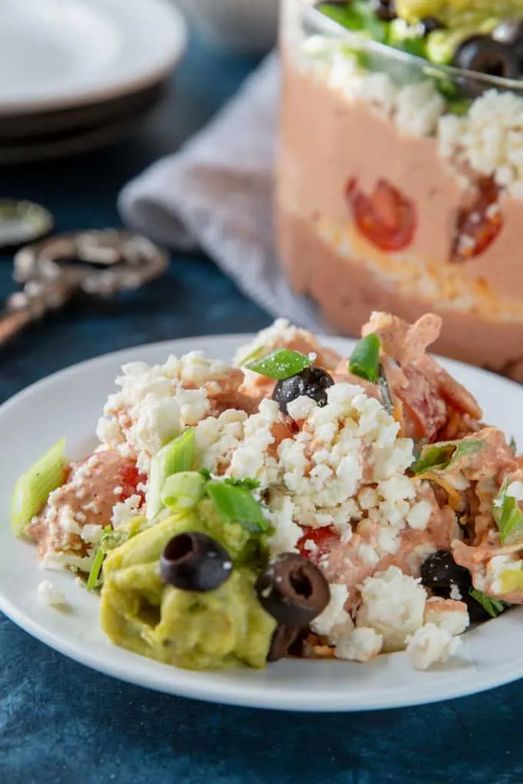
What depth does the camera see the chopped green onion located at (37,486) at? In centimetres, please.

Maybe 68.2 cm.

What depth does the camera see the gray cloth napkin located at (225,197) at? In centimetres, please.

Maybe 103.2 cm.

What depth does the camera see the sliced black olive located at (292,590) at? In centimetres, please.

Maybe 60.5 cm.

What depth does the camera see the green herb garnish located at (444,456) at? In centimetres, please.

Maybe 66.6 cm.

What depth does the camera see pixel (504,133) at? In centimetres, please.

Maybe 78.7 cm.

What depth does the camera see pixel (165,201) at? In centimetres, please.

Maybe 101.1 cm.

